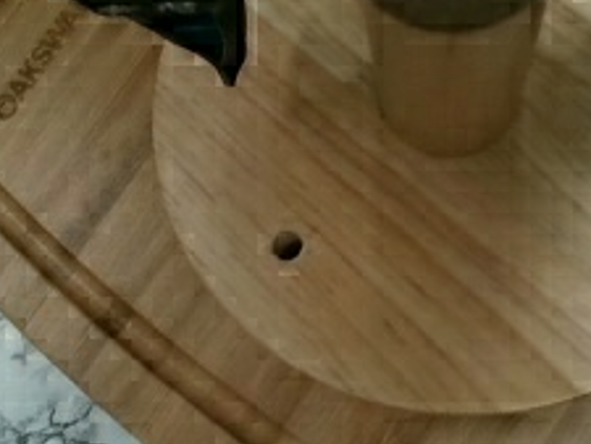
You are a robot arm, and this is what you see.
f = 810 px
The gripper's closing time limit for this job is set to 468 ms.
Check whether the point at (505, 269) lies at a greater depth than the point at (177, 245). Return JSON.
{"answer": false}
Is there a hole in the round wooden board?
Yes, there is.
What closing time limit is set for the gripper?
The gripper's closing time limit is 468 ms.
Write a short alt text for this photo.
Round wooden board resting on a larger grooved board
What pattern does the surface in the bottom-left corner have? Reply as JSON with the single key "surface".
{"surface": "white and grey marble-like pattern"}
